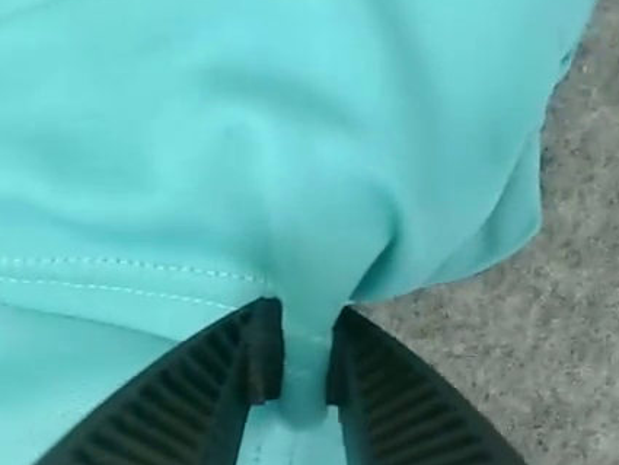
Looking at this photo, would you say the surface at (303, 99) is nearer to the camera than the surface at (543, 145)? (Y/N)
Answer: Y
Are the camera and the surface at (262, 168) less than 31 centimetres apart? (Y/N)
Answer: Y
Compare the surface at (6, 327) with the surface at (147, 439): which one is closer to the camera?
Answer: surface at (147, 439)
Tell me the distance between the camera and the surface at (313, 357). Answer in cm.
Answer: 13.5
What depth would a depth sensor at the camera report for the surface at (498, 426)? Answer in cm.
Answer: 17.4
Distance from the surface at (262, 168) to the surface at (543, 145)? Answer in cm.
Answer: 6.9
